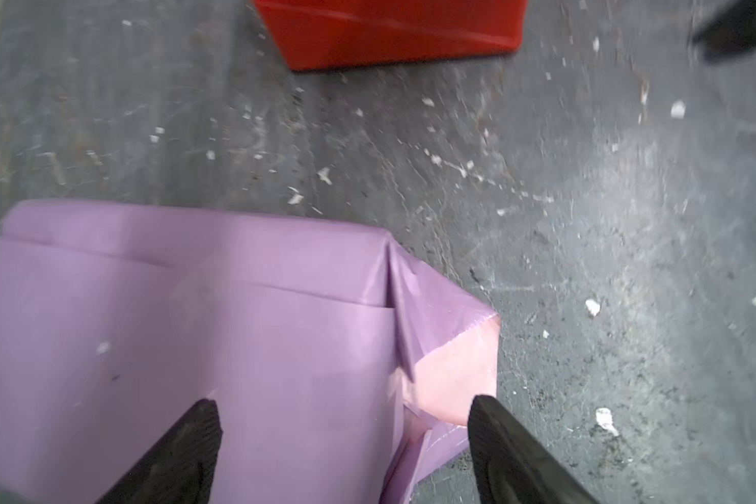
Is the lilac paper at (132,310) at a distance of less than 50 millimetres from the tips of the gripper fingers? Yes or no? No
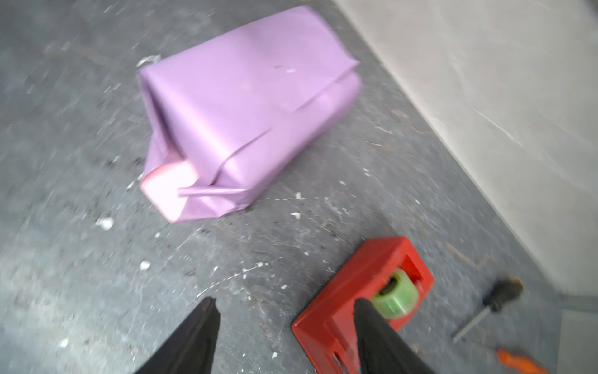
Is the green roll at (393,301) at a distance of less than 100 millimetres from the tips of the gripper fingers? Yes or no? No
